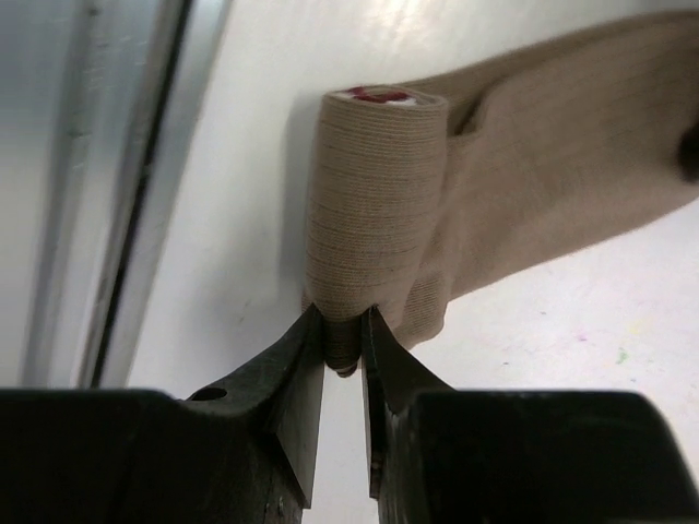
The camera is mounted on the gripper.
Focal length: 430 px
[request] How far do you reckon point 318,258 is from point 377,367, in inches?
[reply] 1.9 in
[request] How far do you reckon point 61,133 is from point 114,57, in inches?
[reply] 1.1 in
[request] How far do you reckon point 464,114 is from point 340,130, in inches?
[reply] 2.0 in
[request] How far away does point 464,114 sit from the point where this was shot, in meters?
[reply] 0.141 m
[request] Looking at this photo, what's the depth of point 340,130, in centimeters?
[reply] 11.3 cm
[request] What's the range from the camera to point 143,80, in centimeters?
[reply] 12.1 cm
